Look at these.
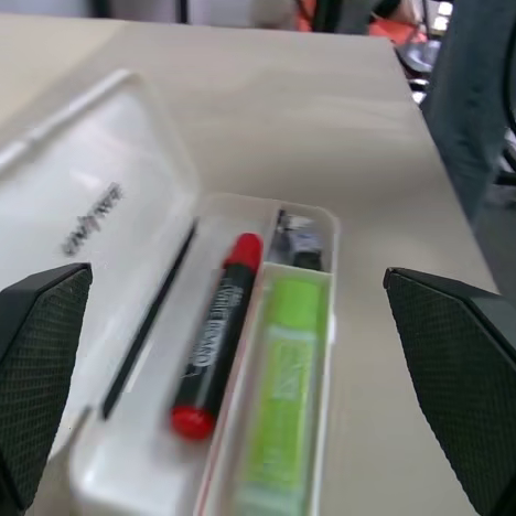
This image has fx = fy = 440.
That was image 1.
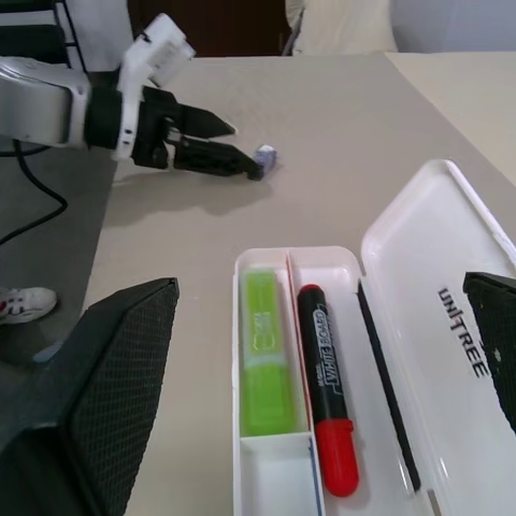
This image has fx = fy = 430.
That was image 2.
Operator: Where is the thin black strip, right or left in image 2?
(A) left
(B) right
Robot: (B)
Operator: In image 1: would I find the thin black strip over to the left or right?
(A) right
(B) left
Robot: (B)
